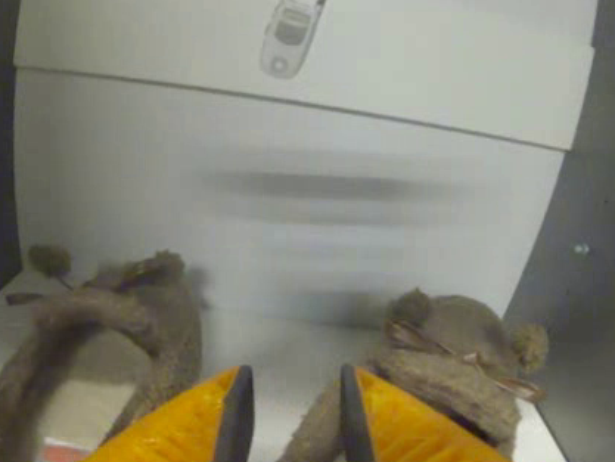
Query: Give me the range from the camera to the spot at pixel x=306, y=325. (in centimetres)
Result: 31.0
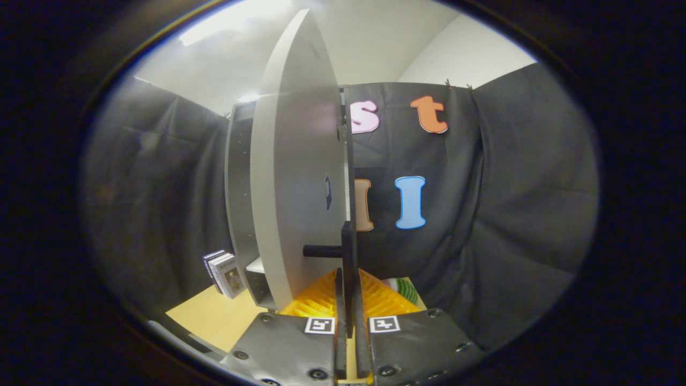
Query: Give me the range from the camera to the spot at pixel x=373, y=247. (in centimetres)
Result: 89.9
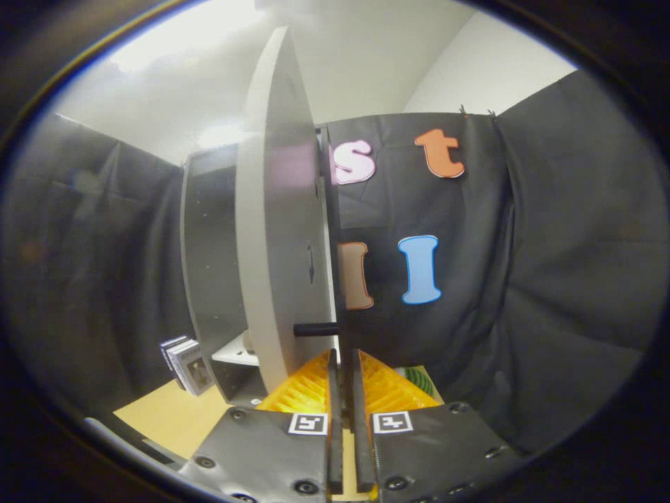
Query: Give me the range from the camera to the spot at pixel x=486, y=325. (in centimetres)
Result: 72.6
